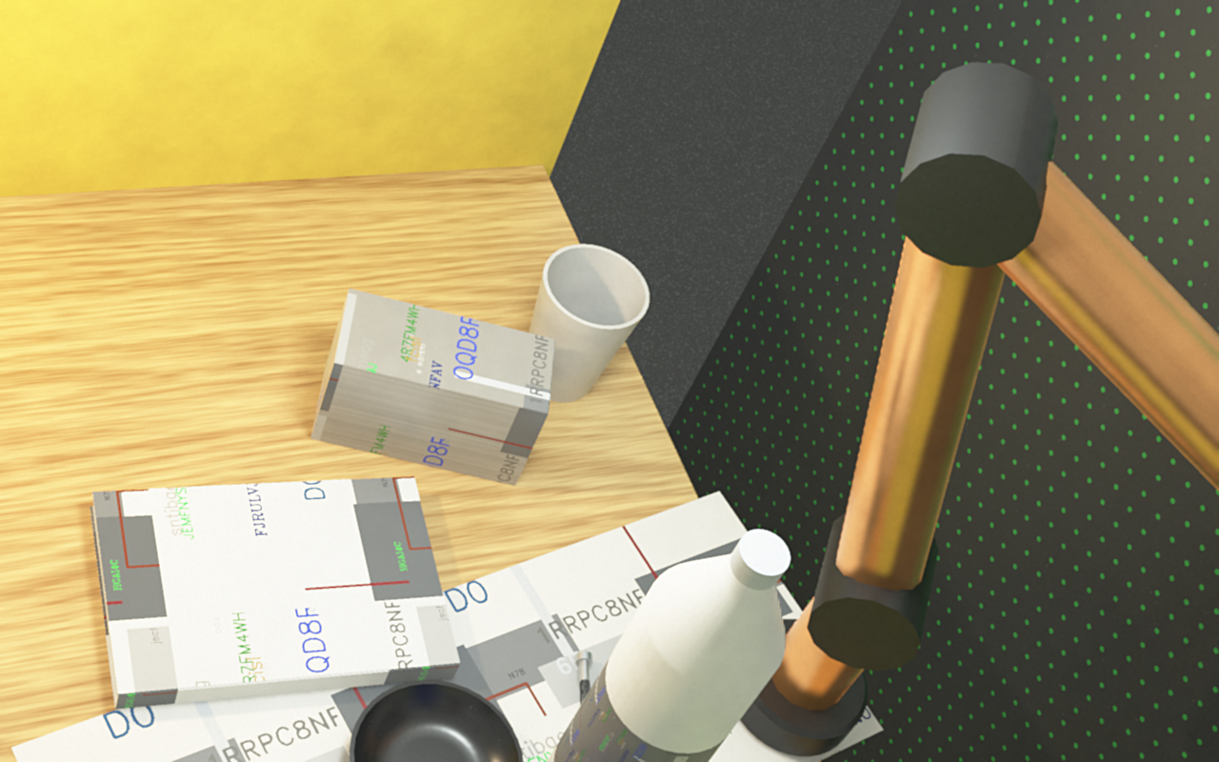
Relative to the camera, the box at pixel (434,388) sits at a depth of one hundred thirty-one centimetres.
The z-distance from the camera to the spot at (718,754) is one hundred thirty centimetres.
Of the bottle at pixel (687,661) and the cup at pixel (592,299), the one sitting further away is the cup.
The range from the camera to the spot at (488,208) is one hundred fifty-seven centimetres.
The camera is separated from the book at pixel (268,590) by one hundred twenty-five centimetres.
The estimated depth of the spot at (244,144) from the camera is one hundred forty-seven centimetres.
